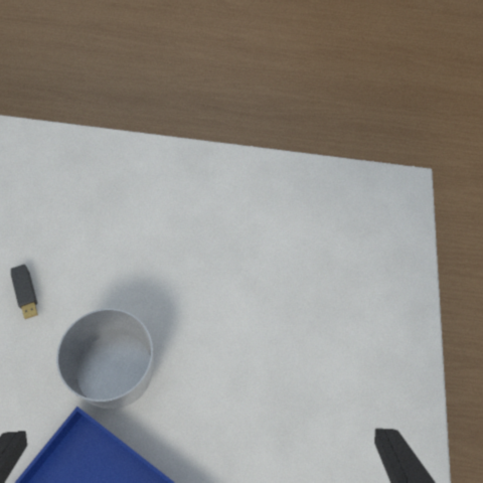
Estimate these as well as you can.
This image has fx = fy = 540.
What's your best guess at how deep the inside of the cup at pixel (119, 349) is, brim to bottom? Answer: 5.1 centimeters
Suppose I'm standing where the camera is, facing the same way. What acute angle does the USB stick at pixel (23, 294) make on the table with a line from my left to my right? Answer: 67°
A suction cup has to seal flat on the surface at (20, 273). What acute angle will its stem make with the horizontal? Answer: 88°
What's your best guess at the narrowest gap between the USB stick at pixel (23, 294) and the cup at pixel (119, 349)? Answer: 5.5 centimeters
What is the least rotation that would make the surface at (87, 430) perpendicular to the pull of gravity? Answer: 0°
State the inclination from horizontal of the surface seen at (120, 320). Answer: 86°
